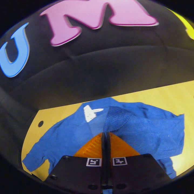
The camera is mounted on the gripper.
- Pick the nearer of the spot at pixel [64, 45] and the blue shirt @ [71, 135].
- The spot at pixel [64, 45].
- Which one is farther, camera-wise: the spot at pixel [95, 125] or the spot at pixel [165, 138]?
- The spot at pixel [95, 125].
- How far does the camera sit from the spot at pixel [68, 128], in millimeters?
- Approx. 340 mm.
